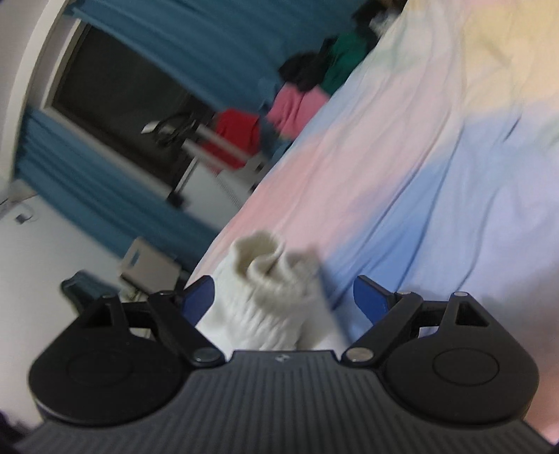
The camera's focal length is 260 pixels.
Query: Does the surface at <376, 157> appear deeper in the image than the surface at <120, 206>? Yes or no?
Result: No
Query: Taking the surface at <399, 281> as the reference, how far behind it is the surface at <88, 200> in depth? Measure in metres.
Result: Approximately 1.52 m
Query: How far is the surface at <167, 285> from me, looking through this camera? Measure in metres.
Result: Approximately 1.45 m
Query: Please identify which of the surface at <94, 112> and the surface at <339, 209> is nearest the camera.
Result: The surface at <339, 209>
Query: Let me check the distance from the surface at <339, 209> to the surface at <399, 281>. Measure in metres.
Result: Approximately 0.16 m
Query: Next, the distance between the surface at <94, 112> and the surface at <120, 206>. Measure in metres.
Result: Approximately 0.81 m
